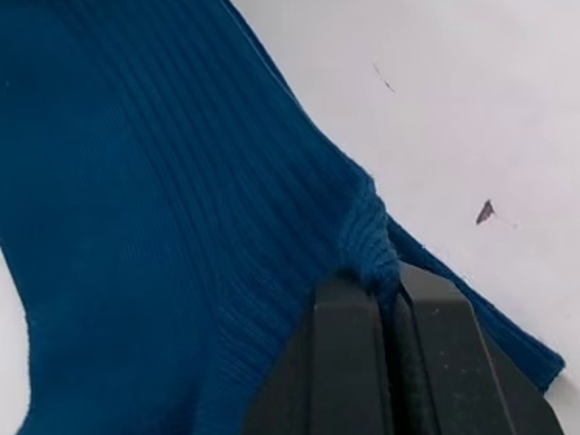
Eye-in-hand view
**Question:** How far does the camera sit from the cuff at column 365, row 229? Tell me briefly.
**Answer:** Somewhere near 10.0 cm.

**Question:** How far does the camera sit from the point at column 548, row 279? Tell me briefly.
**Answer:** Somewhere near 13.2 cm.

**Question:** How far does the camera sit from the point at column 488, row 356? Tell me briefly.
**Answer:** Somewhere near 6.7 cm.

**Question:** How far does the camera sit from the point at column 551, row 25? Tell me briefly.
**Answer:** Somewhere near 16.7 cm.

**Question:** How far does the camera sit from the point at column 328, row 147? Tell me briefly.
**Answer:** Somewhere near 12.8 cm.

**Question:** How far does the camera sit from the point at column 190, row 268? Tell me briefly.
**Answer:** Somewhere near 13.2 cm.

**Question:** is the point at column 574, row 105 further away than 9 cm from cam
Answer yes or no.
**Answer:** yes

